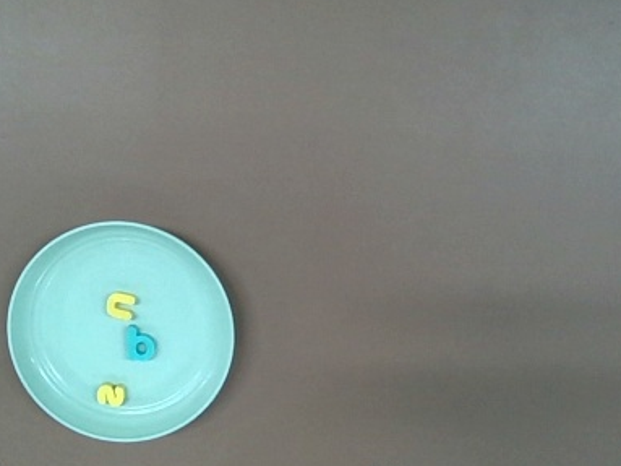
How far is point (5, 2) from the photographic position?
1.657 feet

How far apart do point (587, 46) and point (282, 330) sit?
353mm

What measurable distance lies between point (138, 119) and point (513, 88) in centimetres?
31.9

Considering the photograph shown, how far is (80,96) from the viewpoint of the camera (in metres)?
0.522

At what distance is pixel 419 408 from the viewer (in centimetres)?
58.8

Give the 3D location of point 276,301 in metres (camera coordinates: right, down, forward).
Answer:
(-0.031, 0.061, 0.562)

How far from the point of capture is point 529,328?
58.8 centimetres

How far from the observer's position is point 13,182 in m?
0.525

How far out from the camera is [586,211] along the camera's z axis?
0.578m

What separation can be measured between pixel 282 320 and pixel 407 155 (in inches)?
7.13

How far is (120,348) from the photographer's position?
0.548 metres

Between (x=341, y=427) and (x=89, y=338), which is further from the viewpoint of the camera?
(x=341, y=427)

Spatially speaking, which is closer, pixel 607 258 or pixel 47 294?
pixel 47 294

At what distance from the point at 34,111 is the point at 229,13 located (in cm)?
18.6

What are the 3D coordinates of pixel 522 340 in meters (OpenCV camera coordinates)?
(0.189, 0.097, 0.589)

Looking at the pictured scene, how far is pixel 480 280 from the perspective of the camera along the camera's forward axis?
577mm

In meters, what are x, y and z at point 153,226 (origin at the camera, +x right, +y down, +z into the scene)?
(-0.139, -0.006, 0.543)

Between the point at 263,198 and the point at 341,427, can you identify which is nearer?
the point at 263,198

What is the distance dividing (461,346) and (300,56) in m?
0.294

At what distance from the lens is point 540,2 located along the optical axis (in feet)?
1.805

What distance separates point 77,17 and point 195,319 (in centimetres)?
27.7
